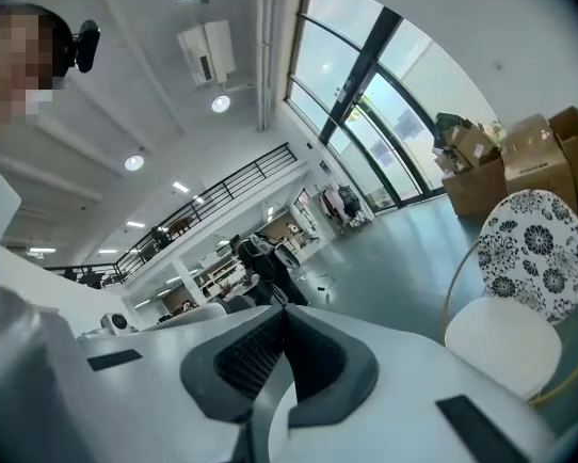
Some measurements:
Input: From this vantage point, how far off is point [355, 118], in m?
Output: 2.813 metres
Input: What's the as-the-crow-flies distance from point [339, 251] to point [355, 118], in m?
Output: 2.914 metres
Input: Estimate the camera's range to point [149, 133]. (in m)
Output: 3.442 metres
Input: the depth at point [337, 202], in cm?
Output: 409.3 centimetres
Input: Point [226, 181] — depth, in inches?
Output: 193.3 inches
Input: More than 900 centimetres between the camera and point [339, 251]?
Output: no
